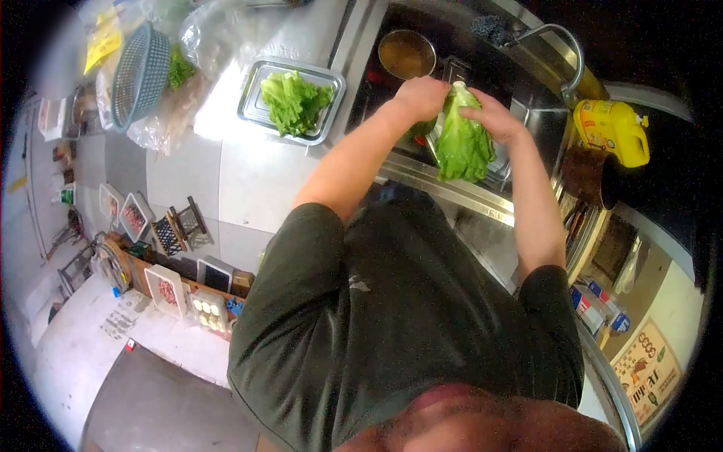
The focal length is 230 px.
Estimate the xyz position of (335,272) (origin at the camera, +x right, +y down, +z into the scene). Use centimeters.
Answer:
(-1.8, 3.9, 23.8)

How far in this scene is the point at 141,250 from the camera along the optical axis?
128.0cm

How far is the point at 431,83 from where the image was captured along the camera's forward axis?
0.334m

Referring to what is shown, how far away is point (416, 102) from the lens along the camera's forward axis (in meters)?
0.327

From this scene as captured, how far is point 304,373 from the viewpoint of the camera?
15.8 centimetres

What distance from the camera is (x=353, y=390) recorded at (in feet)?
0.500

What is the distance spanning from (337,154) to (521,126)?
0.984ft

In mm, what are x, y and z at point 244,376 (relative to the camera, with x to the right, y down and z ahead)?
(-93, 120, 154)

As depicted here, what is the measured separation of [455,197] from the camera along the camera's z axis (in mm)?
554

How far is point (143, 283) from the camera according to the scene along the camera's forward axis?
1.311m

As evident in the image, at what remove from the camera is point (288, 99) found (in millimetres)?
437

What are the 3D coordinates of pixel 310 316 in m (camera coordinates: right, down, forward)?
(-0.038, 0.072, 0.194)

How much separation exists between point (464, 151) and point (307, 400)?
1.383 feet

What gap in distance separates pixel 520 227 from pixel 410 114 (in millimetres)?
255

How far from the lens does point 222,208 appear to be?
54.83 inches
